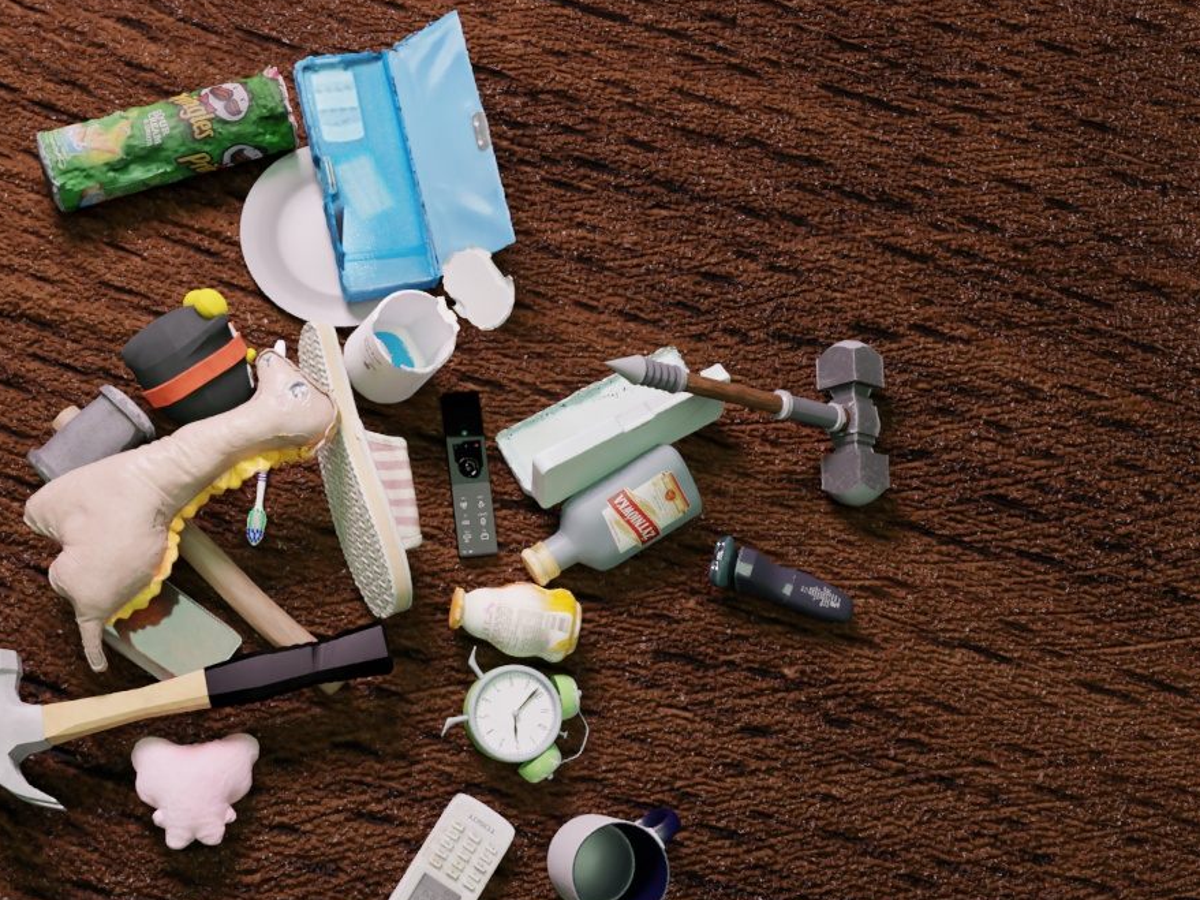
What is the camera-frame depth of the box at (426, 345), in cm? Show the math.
Opposite edges: (351, 383), (498, 267)
Actual size across the view ≈ 15.9 cm
Apparent size = sqrt((498 - 351)^2 + (383 - 267)^2) = 187 px
Focal length ≈ 1250 px
Depth = focal length * actual size / apparent size = 1250 * 15.9 / 187 = 106.3 cm
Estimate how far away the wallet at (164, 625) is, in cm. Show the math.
Opposite edges: (103, 632), (241, 641)
Actual size across the view ≈ 11.6 cm
Apparent size = sqrt((241 - 103)^2 + (641 - 632)^2) = 138 px
Depth = focal length * actual size / apparent size = 1250 * 11.6 / 138 = 105.1 cm
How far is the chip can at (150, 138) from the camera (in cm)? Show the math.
Opposite edges: (45, 174), (290, 105)
Actual size across the view ≈ 22.7 cm
Apparent size = sqrt((290 - 45)^2 + (174 - 105)^2) = 255 px
Depth = focal length * actual size / apparent size = 1250 * 22.7 / 255 = 111.3 cm
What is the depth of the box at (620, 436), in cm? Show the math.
Opposite edges: (535, 499), (721, 401)
Actual size across the view ≈ 18.9 cm
Apparent size = sqrt((721 - 535)^2 + (499 - 401)^2) = 210 px
Depth = focal length * actual size / apparent size = 1250 * 18.9 / 210 = 112.5 cm
